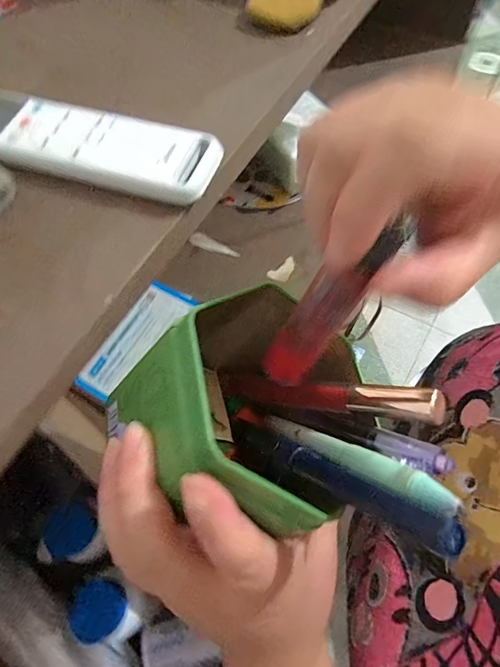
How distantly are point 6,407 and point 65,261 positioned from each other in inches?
3.15

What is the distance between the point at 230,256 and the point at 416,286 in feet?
1.700

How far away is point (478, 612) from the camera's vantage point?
168 millimetres

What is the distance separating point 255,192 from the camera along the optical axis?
66.4 centimetres

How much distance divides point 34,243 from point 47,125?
7.8cm

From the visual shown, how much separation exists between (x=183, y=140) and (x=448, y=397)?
22.0 centimetres

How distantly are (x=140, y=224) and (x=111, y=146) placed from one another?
5.2cm

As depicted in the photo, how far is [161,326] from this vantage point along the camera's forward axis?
22.52 inches

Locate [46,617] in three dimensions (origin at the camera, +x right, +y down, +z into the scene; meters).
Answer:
(-0.189, 0.264, 0.367)

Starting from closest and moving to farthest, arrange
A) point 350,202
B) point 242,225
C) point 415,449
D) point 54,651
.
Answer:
point 350,202, point 415,449, point 54,651, point 242,225

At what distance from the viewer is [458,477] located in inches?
8.20

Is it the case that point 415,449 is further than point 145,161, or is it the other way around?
point 145,161

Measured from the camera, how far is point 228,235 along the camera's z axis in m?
0.666

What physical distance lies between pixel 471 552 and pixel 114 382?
469mm

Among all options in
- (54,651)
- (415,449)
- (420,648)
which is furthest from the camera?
(54,651)

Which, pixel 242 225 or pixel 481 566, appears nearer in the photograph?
pixel 481 566

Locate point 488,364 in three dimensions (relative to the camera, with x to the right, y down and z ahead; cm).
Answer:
(14.3, 1.9, 22.4)

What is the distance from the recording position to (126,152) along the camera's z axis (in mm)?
222

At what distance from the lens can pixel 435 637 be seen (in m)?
0.177

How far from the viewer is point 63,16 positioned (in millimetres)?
323

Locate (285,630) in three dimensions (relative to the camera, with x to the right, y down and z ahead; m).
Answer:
(0.017, 0.139, 0.180)

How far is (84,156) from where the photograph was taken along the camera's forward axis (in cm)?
22.1
